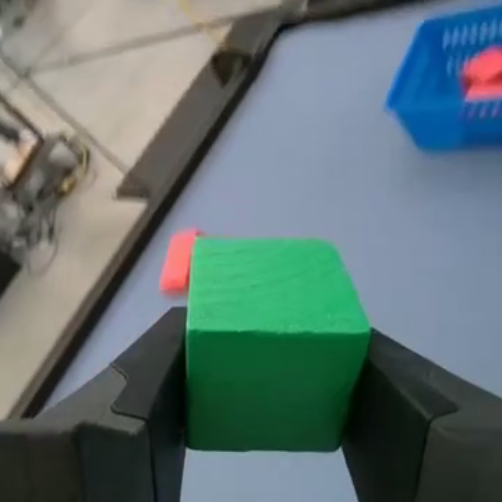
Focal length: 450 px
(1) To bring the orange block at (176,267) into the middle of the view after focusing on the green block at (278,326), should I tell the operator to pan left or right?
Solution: left
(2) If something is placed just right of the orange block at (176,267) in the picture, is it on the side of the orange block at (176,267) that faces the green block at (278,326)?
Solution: yes
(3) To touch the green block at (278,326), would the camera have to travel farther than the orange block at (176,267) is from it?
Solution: no
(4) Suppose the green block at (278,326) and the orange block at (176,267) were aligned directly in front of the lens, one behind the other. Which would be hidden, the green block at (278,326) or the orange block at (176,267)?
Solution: the orange block
